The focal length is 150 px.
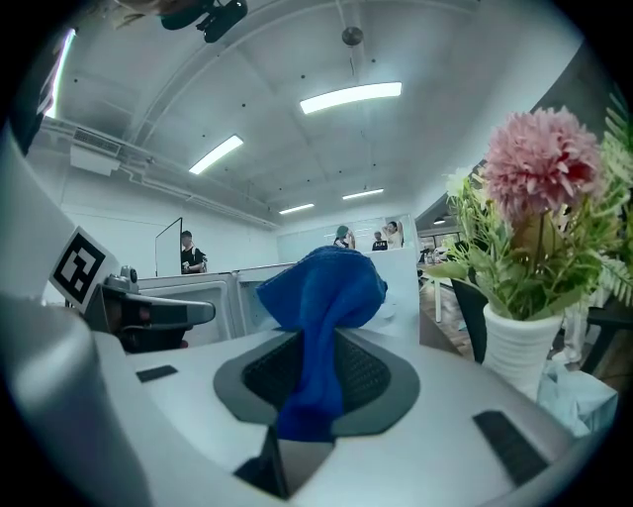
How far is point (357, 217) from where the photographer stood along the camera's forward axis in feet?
18.197

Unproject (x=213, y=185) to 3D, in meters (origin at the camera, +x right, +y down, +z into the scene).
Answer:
(-3.042, -1.939, 3.561)

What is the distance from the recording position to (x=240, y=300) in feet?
1.278

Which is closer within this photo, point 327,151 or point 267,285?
point 267,285

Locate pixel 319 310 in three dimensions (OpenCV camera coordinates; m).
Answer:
(0.001, 0.041, 0.104)

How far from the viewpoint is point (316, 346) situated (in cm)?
9.9

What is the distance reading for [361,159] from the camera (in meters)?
3.843

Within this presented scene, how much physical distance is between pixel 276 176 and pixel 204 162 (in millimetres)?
2616

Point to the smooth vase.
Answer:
(514, 348)

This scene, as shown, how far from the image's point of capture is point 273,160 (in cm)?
357.7

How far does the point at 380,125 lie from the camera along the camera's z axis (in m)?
2.551

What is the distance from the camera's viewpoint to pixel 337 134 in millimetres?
2881

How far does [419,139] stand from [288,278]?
4.646 m

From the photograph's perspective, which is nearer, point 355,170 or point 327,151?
point 327,151

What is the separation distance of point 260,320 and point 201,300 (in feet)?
0.672

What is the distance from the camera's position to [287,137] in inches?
111.21

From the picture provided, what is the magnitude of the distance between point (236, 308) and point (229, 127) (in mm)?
3581

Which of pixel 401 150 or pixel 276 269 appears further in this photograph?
pixel 401 150
